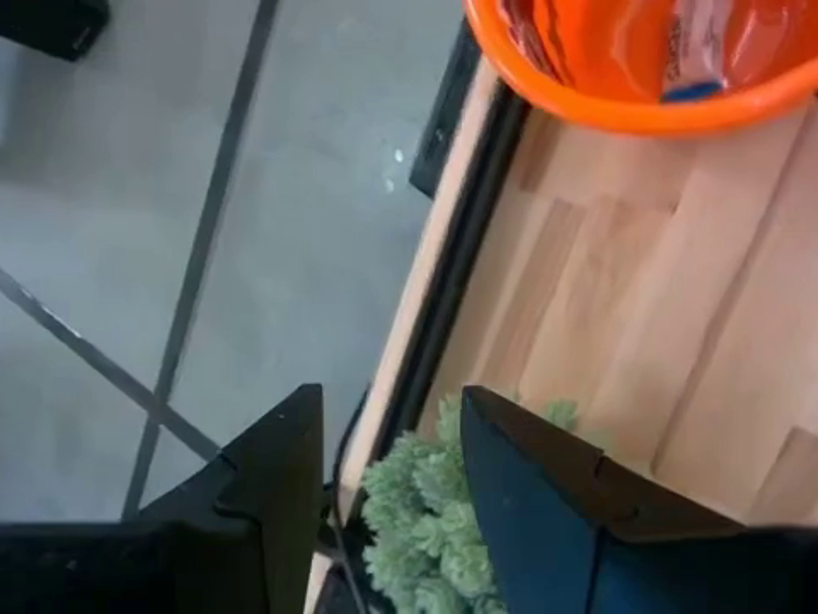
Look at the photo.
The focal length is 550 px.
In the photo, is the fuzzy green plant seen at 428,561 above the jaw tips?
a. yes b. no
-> b.
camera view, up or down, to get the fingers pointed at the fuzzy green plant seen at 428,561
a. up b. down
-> b.
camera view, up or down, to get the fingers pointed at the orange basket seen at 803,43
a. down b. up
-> b.
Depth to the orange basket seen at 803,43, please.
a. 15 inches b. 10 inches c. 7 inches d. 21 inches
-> b.
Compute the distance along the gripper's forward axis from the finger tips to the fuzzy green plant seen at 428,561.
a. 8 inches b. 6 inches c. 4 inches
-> c.
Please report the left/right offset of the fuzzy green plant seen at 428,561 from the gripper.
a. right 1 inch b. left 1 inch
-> a.
